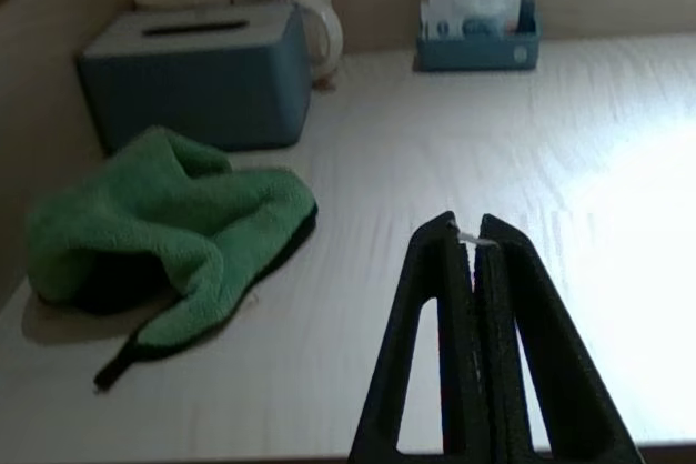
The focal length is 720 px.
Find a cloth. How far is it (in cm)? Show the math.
Pixel: (185, 225)
Edges: (65, 303), (276, 169)
Apparent span = sqrt((276 - 65)**2 + (303 - 169)**2) = 250 px
Physical span ~ 15.7 cm
Distance = focal length * physical span / apparent span = 720 * 15.7 / 250 = 45.2 cm
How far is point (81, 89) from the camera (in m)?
0.560
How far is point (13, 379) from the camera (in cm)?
40.0
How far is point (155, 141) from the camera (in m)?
0.448
